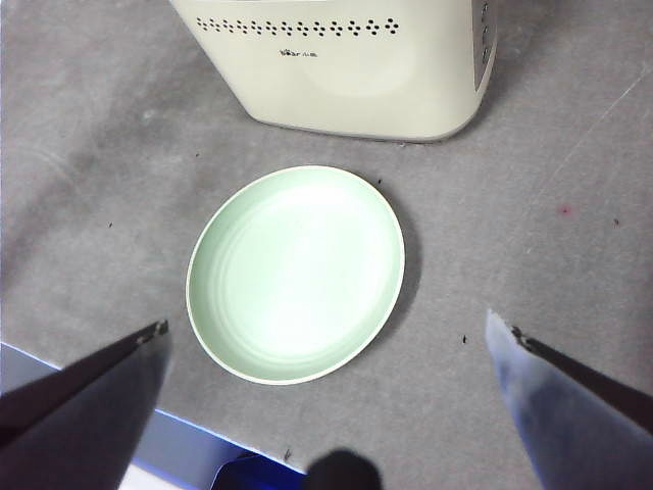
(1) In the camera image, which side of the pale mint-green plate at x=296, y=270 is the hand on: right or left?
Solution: Right
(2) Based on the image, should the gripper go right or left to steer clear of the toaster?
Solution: Left
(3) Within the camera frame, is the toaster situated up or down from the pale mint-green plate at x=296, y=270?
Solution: Up
